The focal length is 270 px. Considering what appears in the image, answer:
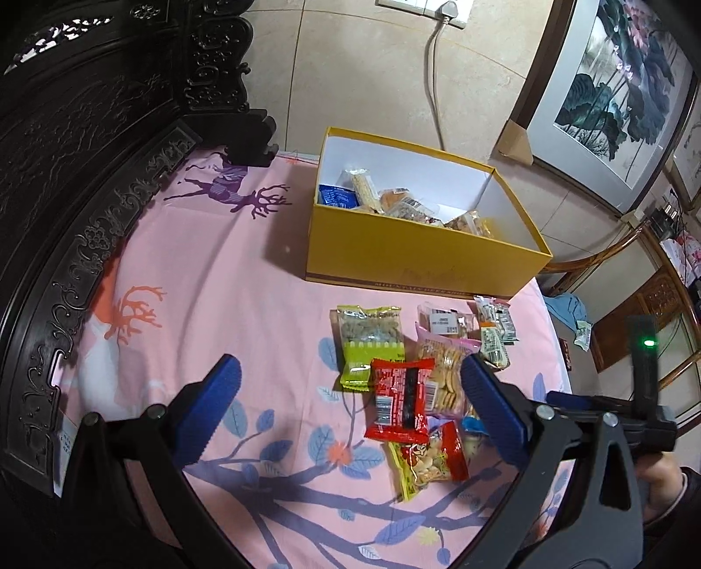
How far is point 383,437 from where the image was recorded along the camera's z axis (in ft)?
0.765

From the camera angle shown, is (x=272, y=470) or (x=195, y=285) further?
(x=195, y=285)

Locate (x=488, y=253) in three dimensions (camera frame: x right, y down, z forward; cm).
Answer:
(16.6, -3.0, 29.2)

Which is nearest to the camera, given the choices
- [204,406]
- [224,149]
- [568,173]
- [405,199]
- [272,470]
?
[204,406]

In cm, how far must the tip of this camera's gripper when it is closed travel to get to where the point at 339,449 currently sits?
16.4

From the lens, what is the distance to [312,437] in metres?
0.229

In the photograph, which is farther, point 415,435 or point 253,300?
point 253,300

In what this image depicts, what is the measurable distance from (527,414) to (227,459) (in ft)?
0.835

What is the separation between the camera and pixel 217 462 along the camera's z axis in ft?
0.626

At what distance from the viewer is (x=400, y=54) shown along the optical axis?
37.3 cm

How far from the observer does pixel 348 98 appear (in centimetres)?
45.6

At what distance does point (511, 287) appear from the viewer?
352 mm

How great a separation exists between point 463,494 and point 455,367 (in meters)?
0.154

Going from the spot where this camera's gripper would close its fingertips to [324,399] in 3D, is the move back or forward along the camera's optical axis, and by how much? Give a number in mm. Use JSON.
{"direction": "forward", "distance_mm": 126}

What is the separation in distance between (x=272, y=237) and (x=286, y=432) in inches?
10.40

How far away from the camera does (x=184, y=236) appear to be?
0.346 meters

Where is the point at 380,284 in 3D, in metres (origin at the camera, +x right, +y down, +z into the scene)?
(0.039, 0.007, 0.344)

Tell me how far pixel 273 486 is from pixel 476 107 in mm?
708

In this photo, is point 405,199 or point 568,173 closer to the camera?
point 405,199

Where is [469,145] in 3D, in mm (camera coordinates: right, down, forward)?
(278, -308, 525)

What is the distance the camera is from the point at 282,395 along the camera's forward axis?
0.818ft

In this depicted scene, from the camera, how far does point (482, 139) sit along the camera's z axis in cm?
50.7

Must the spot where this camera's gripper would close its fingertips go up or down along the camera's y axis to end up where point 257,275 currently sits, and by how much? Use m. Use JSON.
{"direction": "up", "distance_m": 0.039}

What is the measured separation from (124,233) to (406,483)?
438 millimetres

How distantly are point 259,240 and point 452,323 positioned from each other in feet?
0.931

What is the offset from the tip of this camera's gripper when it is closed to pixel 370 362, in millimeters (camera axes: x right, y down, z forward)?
(22, 53, 142)

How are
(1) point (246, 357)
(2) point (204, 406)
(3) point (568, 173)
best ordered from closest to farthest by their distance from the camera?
1. (2) point (204, 406)
2. (1) point (246, 357)
3. (3) point (568, 173)
